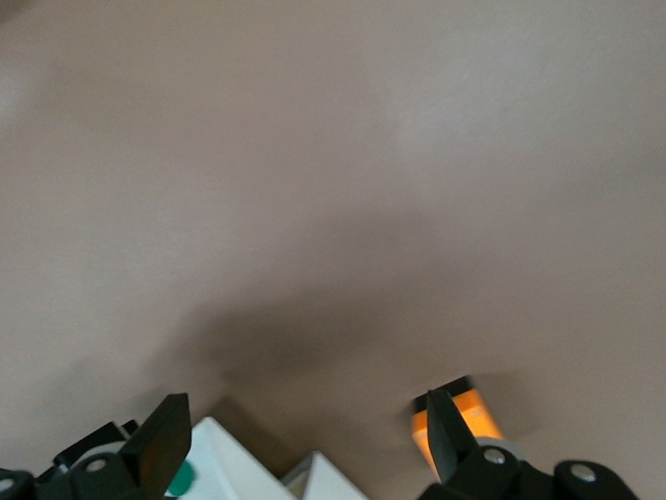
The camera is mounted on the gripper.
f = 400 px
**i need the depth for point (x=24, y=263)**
51.2 centimeters.

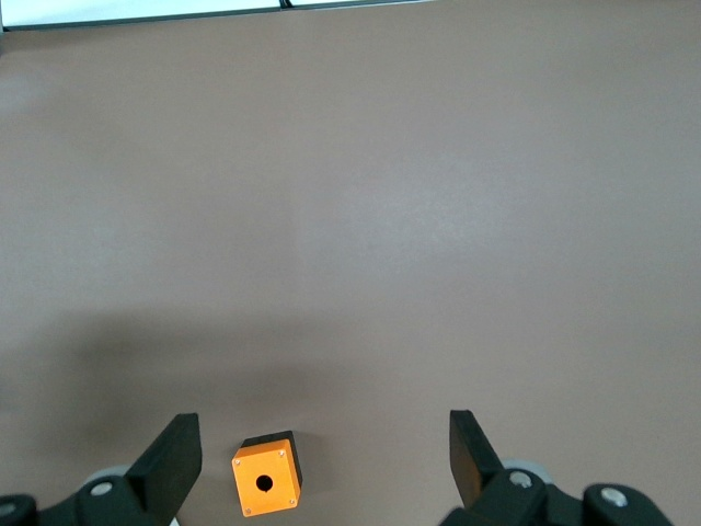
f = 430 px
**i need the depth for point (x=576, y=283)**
59.9 centimeters.

